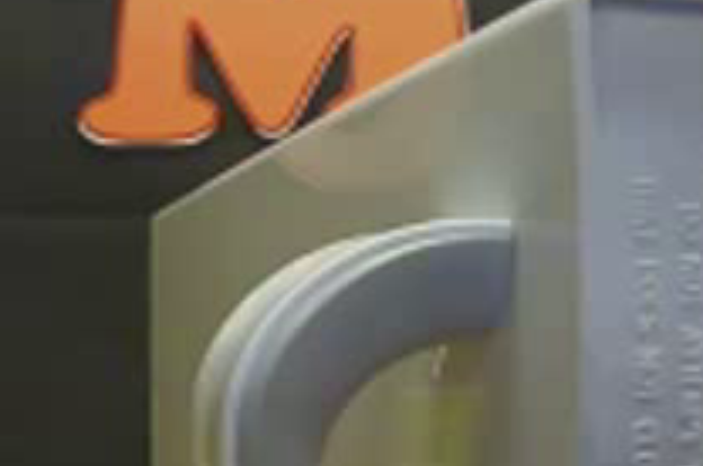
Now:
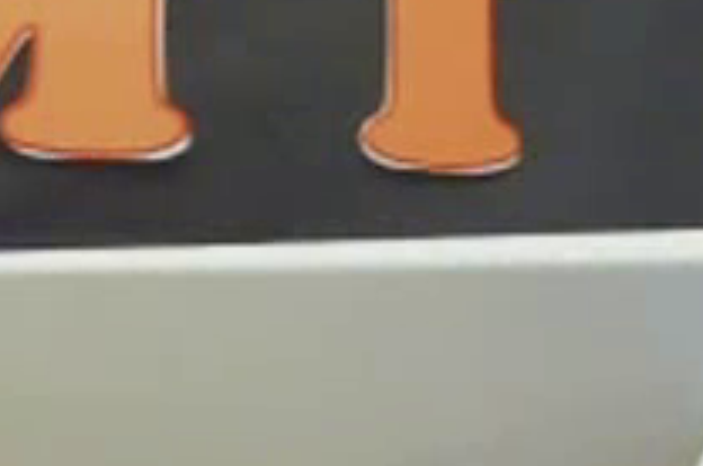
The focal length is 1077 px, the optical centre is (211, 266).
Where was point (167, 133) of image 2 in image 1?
hidden
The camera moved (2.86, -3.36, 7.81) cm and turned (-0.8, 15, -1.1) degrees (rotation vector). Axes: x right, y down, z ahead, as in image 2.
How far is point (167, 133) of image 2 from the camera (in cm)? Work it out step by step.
Same point in image 1: hidden, so can't triangulate
Estimated depth: about 83.6 cm
